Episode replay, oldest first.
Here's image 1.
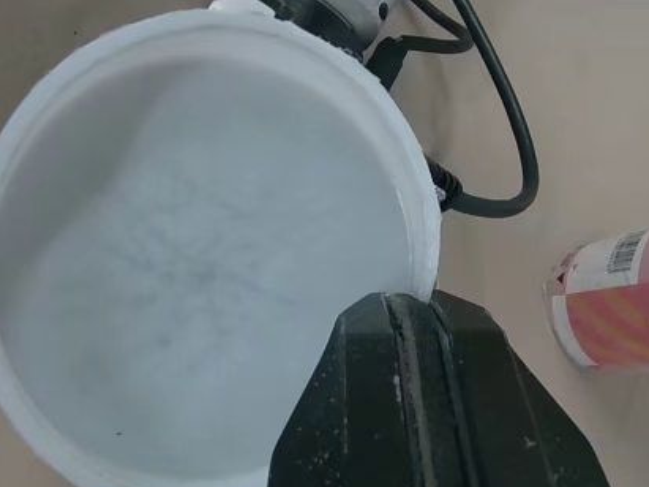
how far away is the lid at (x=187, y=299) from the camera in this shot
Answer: 117 mm
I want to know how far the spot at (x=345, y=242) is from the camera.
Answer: 114 mm
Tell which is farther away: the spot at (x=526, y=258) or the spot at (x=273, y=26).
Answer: the spot at (x=526, y=258)
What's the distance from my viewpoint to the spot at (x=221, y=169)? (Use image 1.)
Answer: 115 mm
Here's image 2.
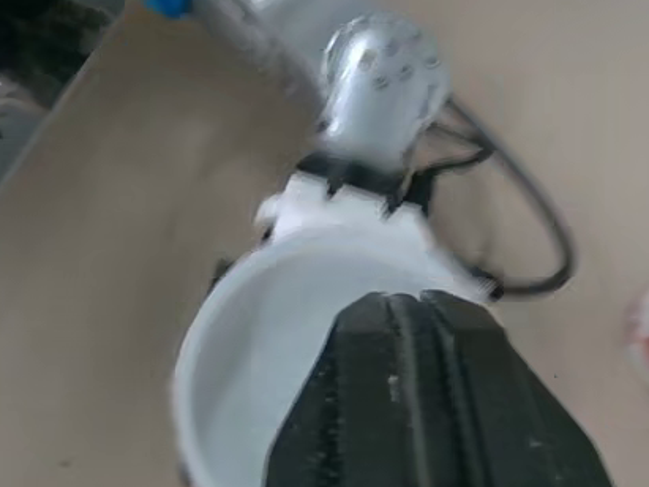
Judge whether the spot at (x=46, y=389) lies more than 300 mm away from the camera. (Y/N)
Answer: N
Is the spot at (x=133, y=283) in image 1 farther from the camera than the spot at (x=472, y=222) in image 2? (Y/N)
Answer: N
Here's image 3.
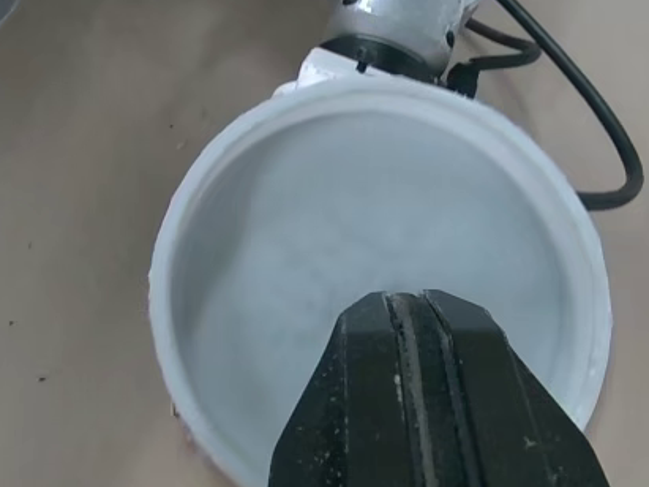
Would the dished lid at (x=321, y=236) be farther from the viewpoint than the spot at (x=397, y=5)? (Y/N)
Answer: N
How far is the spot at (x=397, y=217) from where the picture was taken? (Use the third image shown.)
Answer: 110 mm
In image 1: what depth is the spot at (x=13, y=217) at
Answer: 100 mm
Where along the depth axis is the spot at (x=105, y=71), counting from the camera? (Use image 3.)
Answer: 245 mm
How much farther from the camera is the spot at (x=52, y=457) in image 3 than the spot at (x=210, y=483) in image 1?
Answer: 98 mm
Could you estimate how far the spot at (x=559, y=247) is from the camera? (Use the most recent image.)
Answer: 103 mm
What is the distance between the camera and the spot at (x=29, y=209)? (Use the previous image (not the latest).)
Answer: 272 mm
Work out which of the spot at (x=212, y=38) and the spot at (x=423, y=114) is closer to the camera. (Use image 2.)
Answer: the spot at (x=423, y=114)
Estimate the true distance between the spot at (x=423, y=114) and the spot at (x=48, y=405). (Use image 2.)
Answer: 188 mm
